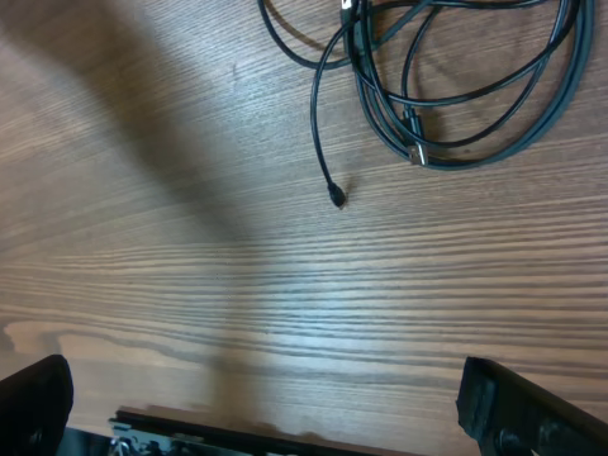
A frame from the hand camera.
Which of the two, the point at column 63, row 191 or the point at column 327, row 52, is further from the camera? Return JSON.
=> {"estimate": "point at column 63, row 191"}
From this vantage point, how far off is the point at column 475, row 409 in centimeters? Return JSON.
=> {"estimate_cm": 9.4}
Please compare the point at column 217, row 300 and the point at column 583, row 300 and say which is nearer to the camera. Return JSON.
=> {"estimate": "point at column 583, row 300"}
